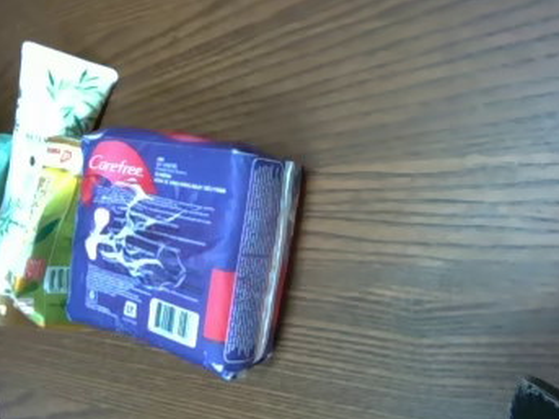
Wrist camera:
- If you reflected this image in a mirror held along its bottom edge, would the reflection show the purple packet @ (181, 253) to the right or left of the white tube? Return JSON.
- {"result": "right"}
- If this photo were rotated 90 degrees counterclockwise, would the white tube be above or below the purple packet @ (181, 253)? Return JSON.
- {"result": "below"}
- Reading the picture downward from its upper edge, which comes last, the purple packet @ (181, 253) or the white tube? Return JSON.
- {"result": "the purple packet"}
